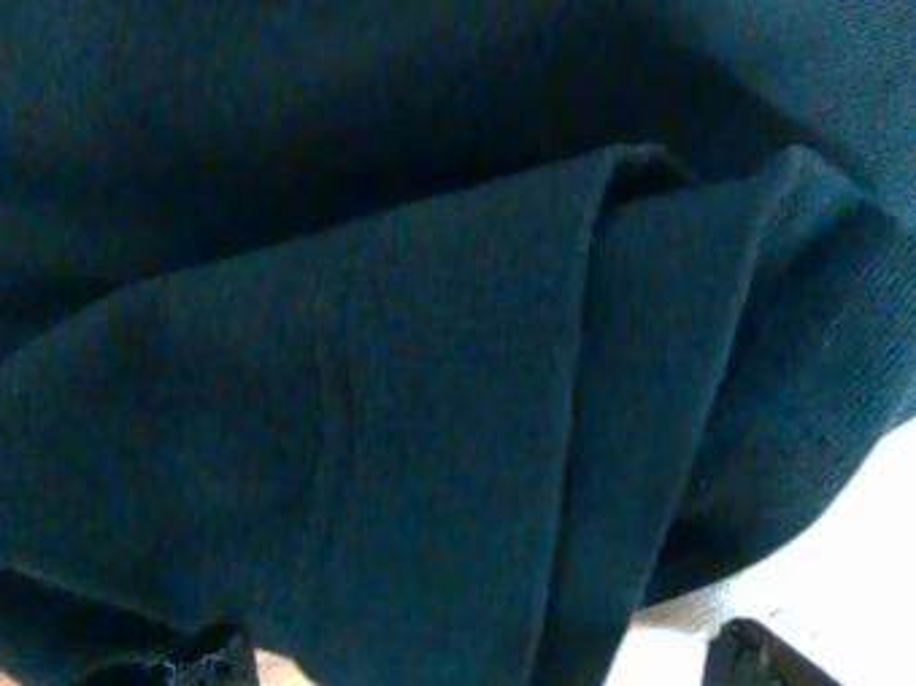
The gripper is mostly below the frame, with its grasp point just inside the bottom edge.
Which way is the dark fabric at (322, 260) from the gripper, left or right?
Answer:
left
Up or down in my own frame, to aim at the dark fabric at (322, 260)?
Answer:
up
